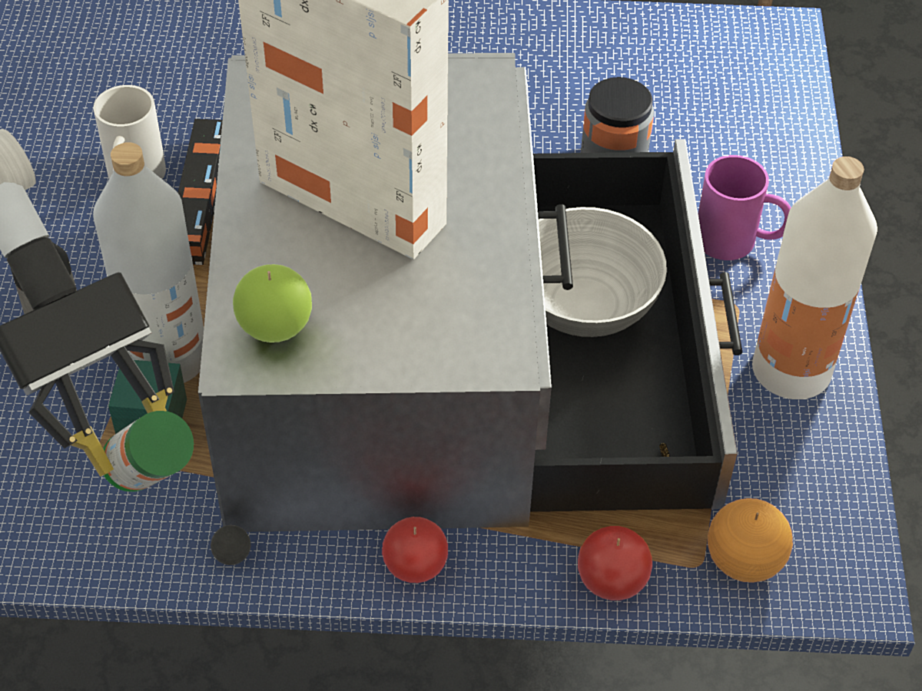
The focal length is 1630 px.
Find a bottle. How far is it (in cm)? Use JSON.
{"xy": [815, 285], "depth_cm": 163.1}
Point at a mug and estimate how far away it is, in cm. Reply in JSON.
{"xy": [131, 124], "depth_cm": 187.5}
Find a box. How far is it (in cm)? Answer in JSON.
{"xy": [200, 184], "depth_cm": 191.1}
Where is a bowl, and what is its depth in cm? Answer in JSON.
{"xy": [601, 272], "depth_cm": 186.2}
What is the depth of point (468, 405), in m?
1.502
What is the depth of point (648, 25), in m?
2.161
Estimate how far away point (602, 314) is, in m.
1.828
